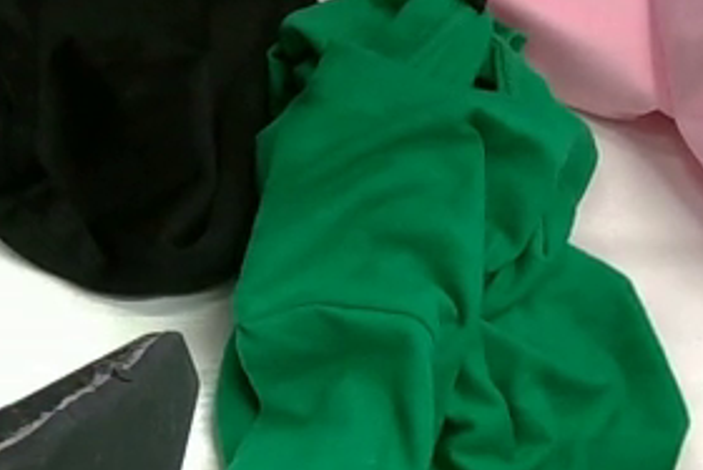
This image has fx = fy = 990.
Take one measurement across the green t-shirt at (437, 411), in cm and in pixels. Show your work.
Actual size ≈ 16.1 cm
Edge pixels: (227, 361), (672, 467)
Apparent size = √((672 − 227)² + (467 − 361)²) = 457 px
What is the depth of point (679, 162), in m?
0.498
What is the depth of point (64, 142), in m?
0.360
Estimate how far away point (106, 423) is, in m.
0.120
